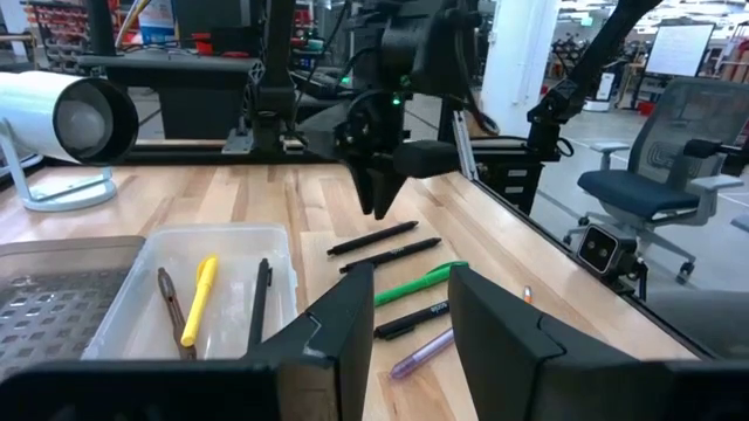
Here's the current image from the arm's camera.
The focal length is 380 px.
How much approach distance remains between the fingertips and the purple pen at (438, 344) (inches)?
6.6 in
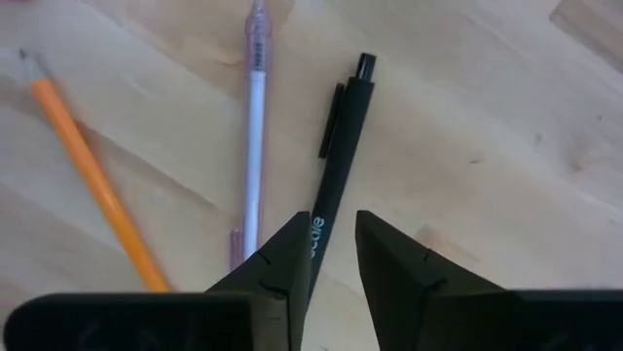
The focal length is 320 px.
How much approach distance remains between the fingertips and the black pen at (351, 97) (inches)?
1.1 in
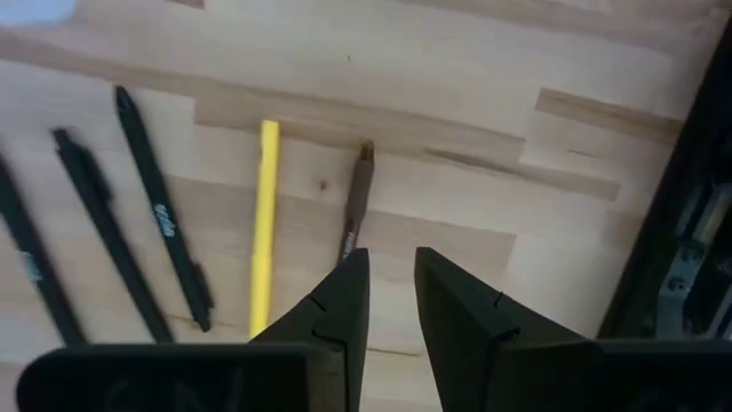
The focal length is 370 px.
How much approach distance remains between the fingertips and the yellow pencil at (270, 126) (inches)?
4.0 in
